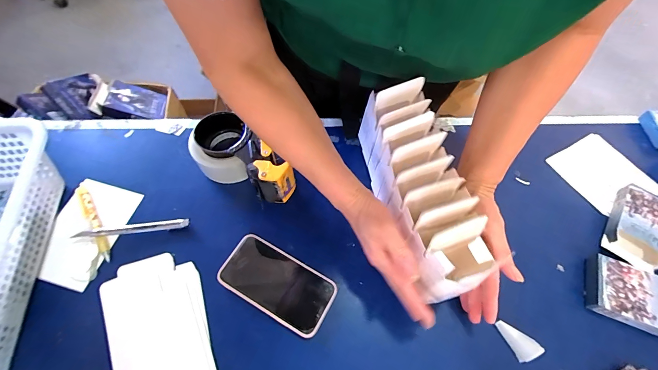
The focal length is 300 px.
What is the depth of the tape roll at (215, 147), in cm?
47.3
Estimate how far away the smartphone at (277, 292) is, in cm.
41.0
